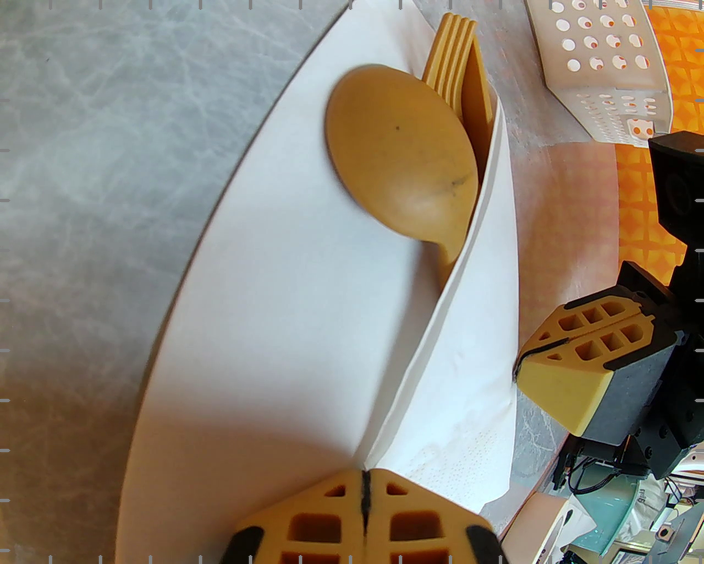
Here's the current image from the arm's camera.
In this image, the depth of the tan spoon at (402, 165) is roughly 7.1cm.
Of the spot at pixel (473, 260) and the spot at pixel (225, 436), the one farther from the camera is the spot at pixel (473, 260).
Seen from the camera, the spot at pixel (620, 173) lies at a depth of 52.0cm.
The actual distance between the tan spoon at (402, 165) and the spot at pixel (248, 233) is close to 3.3cm.
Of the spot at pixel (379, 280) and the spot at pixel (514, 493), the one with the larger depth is the spot at pixel (514, 493).
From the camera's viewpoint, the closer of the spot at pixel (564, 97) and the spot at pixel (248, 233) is the spot at pixel (248, 233).
